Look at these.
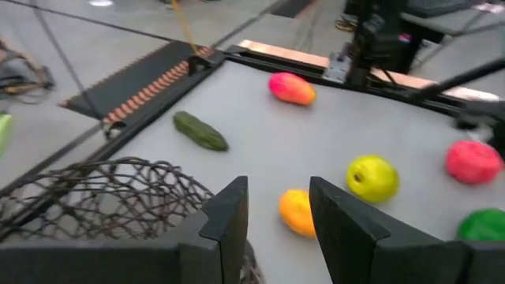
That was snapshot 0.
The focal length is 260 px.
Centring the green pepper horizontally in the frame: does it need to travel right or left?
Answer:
left
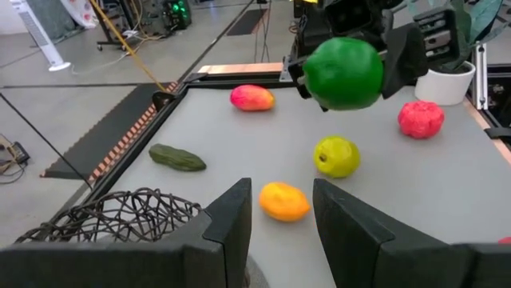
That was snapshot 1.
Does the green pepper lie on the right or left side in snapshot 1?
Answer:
right
